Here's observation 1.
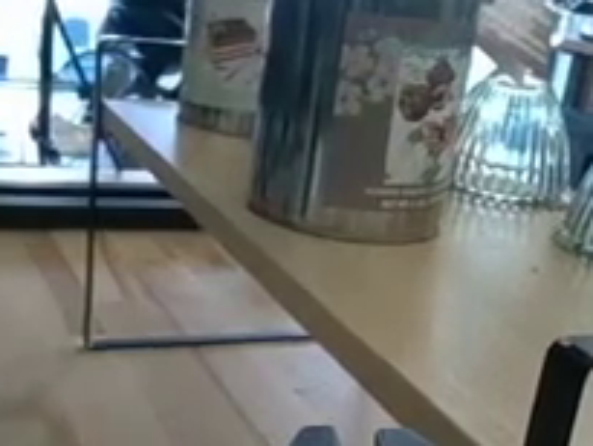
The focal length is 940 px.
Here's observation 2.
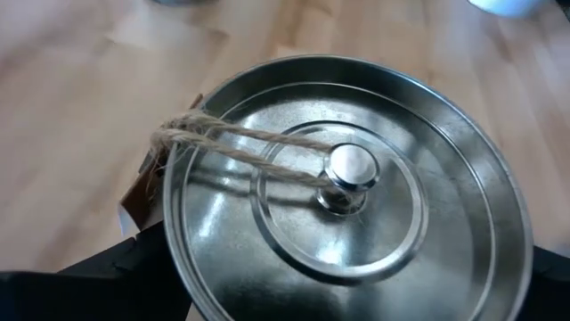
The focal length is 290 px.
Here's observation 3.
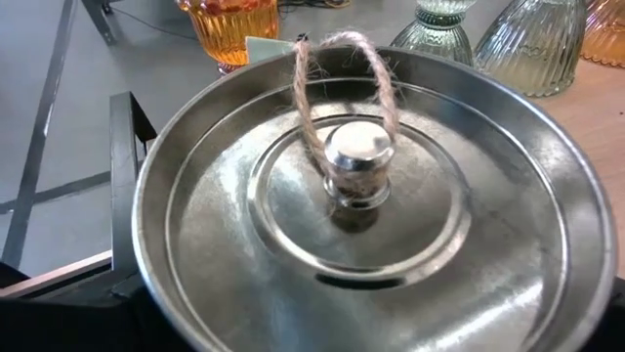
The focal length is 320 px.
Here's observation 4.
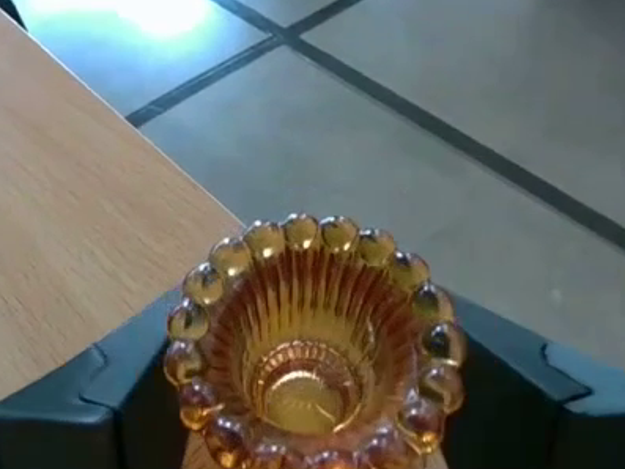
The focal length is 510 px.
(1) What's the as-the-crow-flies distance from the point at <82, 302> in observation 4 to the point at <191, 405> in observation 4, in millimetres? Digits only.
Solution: 119
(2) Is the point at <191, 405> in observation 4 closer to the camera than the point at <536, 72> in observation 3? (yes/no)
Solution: yes
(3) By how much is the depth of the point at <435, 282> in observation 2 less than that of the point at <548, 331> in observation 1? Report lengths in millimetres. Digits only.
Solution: 192
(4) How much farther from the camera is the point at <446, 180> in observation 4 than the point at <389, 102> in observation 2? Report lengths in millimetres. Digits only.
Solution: 1349
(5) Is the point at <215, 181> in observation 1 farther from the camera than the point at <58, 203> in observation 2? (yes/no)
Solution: yes
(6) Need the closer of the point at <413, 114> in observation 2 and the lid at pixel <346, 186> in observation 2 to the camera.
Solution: lid at pixel <346, 186> in observation 2
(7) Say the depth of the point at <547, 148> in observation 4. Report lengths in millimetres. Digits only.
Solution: 1533
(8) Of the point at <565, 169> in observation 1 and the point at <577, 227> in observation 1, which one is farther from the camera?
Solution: point at <565, 169> in observation 1
